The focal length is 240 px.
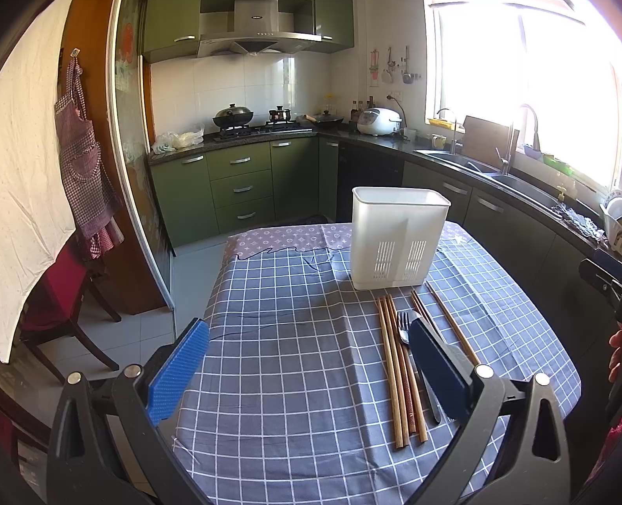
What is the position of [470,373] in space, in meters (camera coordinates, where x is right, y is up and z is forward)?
(0.056, -0.042, 0.062)

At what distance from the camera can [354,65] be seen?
5.537ft

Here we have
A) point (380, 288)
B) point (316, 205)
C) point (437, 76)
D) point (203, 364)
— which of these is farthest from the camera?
point (316, 205)

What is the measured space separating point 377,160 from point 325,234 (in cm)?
93.5

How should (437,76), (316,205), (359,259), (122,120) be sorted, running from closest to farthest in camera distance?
(359,259) → (122,120) → (437,76) → (316,205)

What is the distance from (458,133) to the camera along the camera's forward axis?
3.920 ft

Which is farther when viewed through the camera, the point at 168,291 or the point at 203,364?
the point at 168,291

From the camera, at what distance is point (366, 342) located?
0.31 metres

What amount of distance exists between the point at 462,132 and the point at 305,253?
1406 millimetres

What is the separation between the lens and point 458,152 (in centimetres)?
118.6

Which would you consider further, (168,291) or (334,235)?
(168,291)

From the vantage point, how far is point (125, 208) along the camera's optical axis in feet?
2.85

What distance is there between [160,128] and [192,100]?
359mm

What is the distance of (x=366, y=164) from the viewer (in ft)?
4.45

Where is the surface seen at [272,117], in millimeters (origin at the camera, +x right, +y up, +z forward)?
(-312, 1106, 1745)

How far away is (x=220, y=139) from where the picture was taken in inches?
62.26

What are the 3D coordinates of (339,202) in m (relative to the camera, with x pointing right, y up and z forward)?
(0.214, 0.375, 1.772)

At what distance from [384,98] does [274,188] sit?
3.898 ft

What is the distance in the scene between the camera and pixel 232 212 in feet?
5.76

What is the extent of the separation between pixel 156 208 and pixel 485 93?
7.758ft

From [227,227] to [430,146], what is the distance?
5.205ft

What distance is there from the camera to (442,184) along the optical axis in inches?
36.15

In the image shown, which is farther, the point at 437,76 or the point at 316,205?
the point at 316,205
